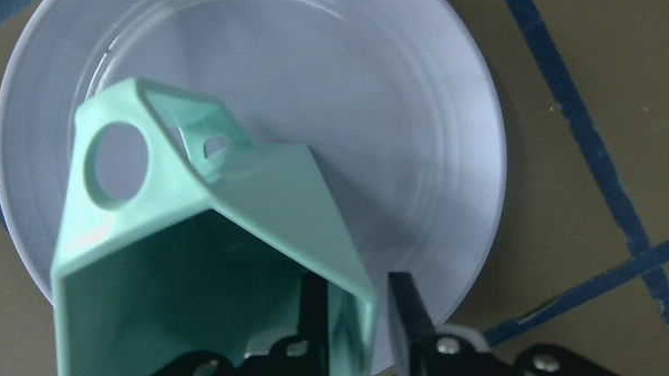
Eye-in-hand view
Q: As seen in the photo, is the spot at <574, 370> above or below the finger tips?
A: Below.
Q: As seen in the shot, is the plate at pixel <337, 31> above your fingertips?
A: Yes.
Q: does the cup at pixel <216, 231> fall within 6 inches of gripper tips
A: Yes.
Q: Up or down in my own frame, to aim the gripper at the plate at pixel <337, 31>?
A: Up.
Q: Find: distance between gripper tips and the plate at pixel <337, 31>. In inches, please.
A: 4.2 inches.
